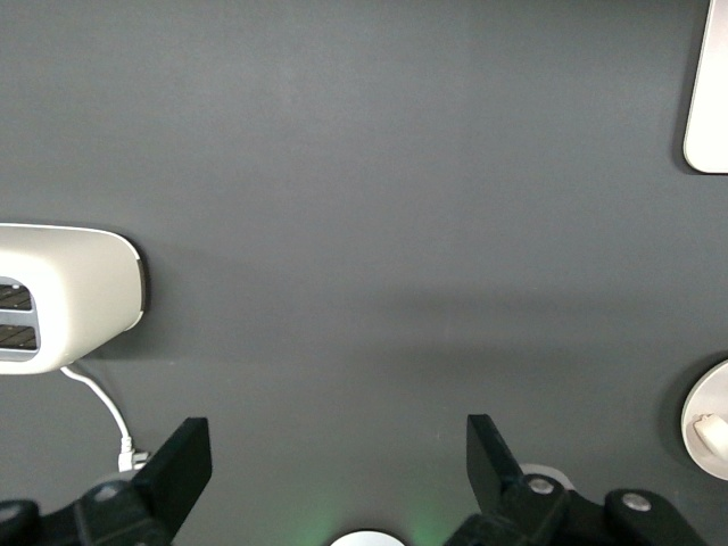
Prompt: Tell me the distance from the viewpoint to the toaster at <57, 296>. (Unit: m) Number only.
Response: 0.428

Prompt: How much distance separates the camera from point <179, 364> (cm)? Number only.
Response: 61.1

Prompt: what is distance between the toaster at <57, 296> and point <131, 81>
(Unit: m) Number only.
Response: 0.272

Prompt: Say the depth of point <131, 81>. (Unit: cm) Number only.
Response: 52.4

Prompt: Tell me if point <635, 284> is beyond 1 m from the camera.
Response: nope

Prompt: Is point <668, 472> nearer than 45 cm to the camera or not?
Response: nope

